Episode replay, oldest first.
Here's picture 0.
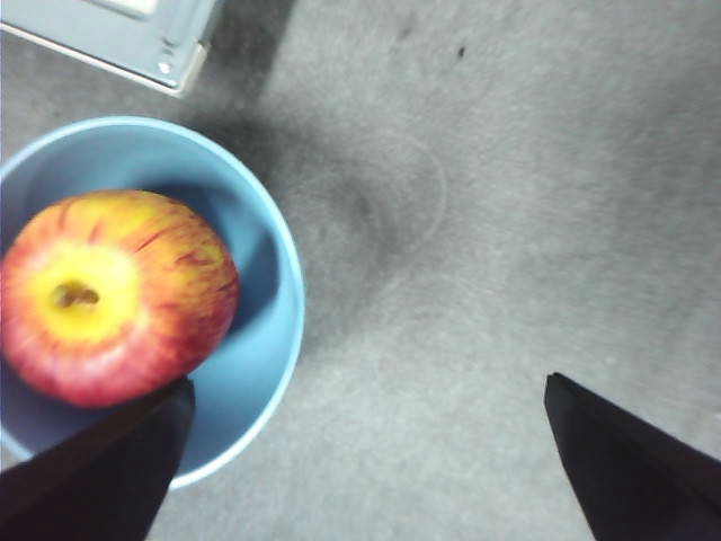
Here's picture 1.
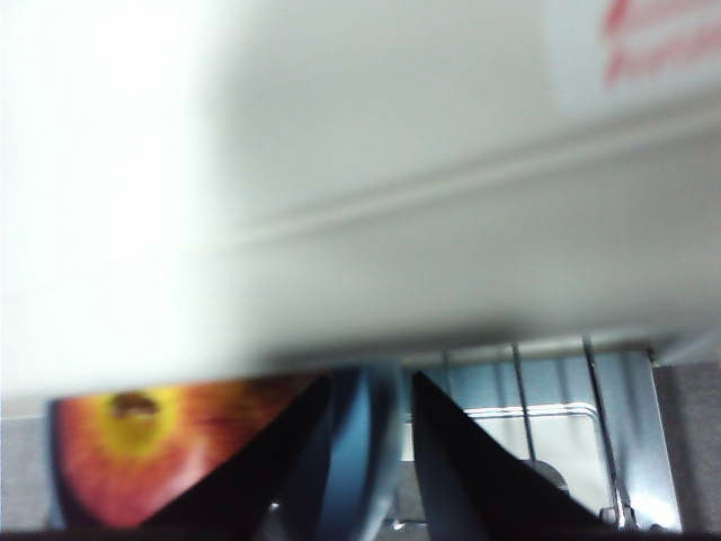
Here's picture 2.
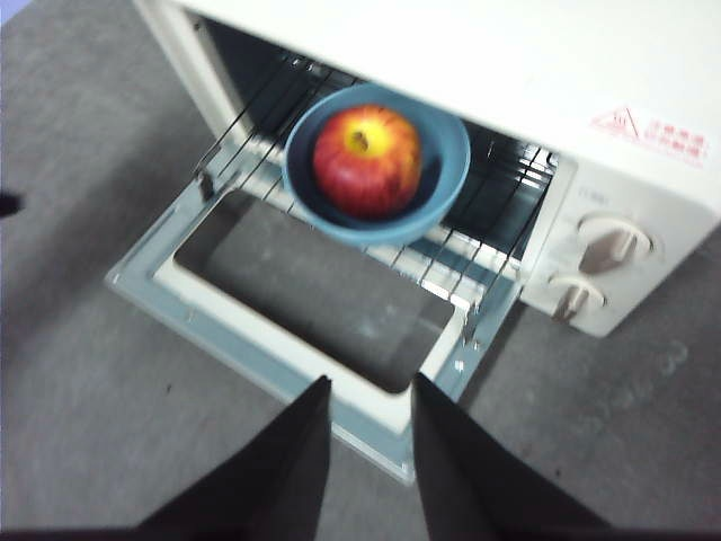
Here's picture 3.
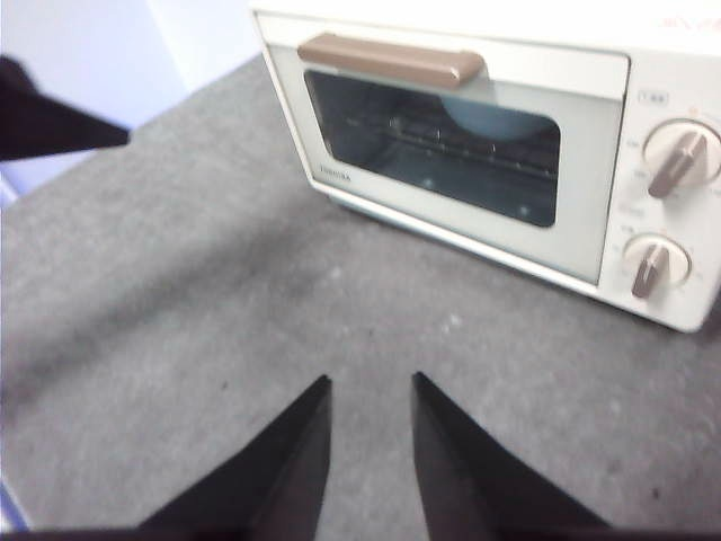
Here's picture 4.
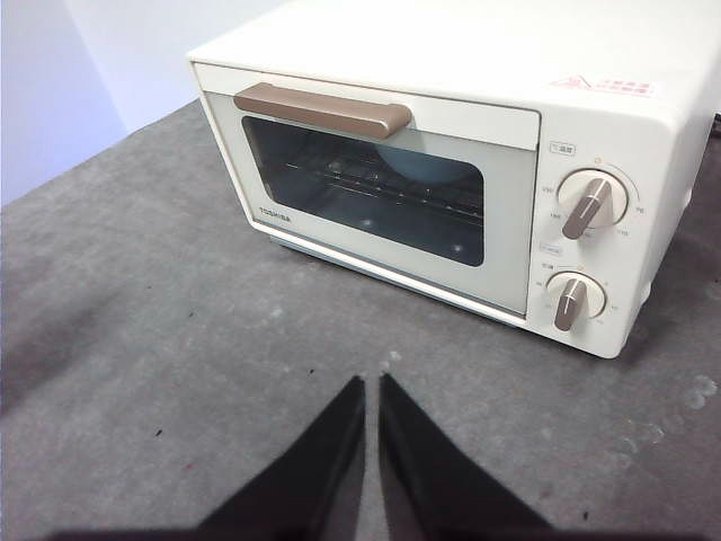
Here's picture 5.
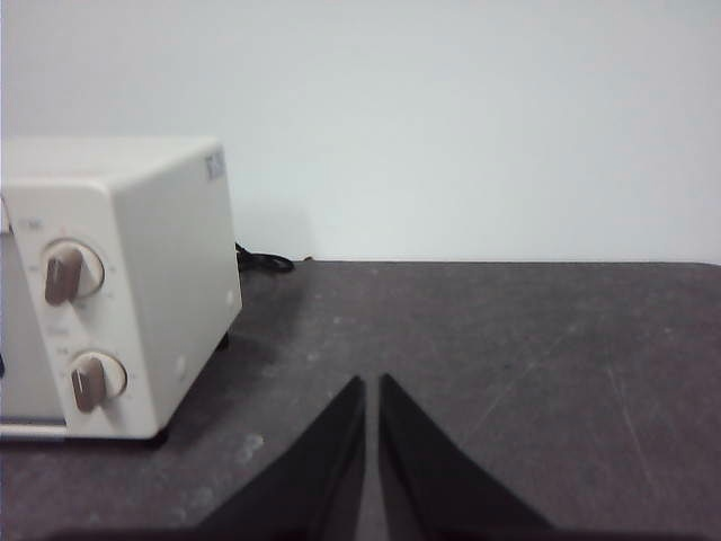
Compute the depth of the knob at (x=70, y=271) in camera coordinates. 290mm
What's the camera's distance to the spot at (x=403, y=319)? 576mm
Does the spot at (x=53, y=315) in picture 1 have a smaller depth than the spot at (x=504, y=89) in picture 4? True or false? true
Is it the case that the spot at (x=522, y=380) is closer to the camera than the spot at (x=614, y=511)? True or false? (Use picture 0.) false
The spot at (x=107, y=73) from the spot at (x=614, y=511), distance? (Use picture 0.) 241mm
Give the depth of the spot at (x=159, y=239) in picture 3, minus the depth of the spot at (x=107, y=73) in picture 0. 335mm
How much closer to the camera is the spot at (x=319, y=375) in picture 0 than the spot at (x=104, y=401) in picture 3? 197mm
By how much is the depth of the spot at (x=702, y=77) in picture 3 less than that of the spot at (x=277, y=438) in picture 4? 143mm
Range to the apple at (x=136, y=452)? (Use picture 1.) 134mm
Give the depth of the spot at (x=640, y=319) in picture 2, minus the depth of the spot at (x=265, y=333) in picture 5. -151mm
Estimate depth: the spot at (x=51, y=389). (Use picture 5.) 341mm
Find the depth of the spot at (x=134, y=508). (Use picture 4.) 344mm
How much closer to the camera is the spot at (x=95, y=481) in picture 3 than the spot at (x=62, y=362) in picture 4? 93mm
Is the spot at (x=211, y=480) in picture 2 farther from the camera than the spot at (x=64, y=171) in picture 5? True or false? false
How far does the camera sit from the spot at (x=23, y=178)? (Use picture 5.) 289mm
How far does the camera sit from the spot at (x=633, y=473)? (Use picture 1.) 174mm
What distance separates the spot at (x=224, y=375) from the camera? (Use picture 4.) 417mm
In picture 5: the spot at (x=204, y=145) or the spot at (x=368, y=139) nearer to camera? the spot at (x=204, y=145)
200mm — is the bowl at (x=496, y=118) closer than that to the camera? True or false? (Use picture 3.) false
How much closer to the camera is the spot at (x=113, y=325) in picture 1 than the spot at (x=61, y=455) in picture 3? 248mm
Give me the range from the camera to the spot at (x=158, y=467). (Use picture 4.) 364mm
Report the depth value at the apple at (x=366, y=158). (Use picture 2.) 305mm
